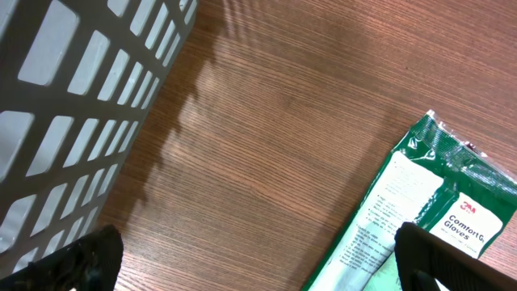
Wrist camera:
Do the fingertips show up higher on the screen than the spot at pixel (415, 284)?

Yes.

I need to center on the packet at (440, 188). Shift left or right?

Right.

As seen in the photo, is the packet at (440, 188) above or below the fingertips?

Above.

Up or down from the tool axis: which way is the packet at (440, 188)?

Down.

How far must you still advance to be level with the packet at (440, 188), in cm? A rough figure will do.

13cm.

